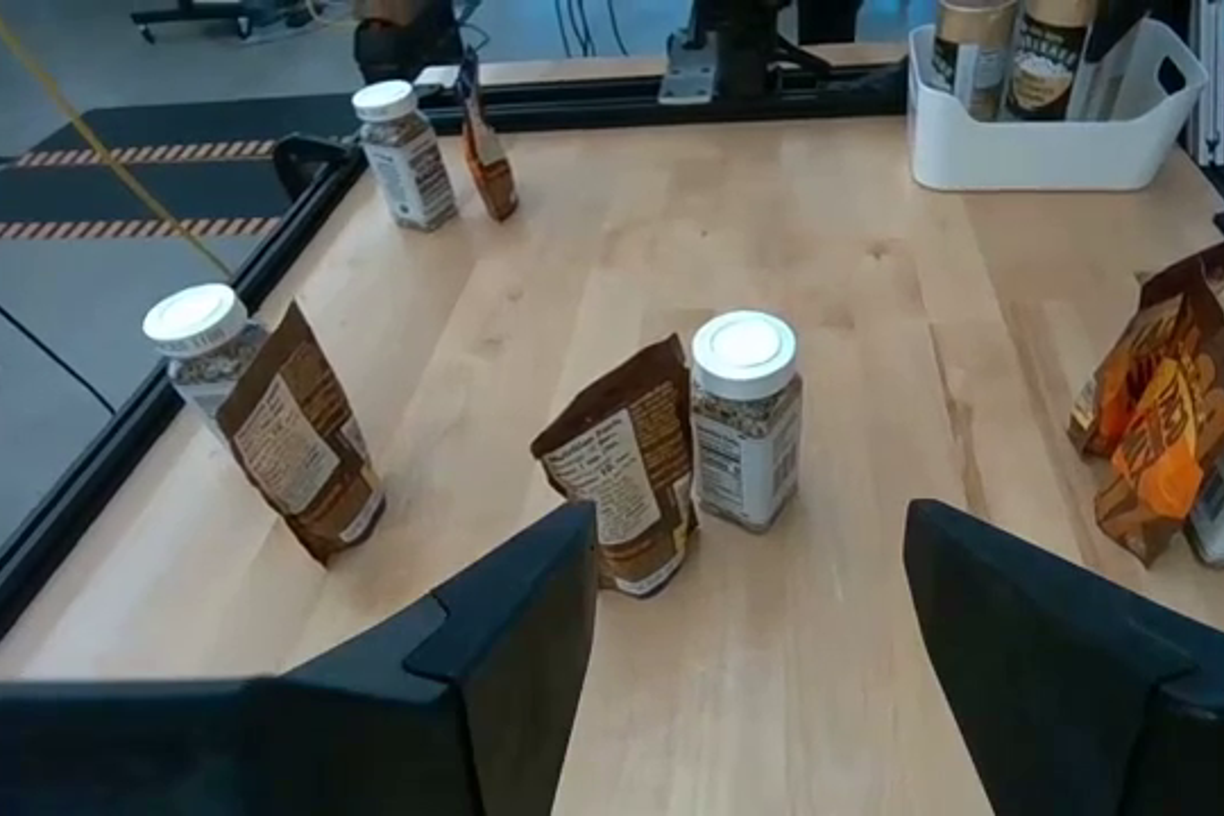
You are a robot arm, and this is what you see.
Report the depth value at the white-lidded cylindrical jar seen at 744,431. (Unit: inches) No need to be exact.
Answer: Approximately 13 inches
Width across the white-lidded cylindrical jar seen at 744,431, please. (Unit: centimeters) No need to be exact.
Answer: Approximately 5 centimeters
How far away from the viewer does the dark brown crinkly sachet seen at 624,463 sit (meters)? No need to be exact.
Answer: Approximately 0.31 meters
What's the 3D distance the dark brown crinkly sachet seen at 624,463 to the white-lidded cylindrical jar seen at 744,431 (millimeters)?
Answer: Approximately 54 millimeters
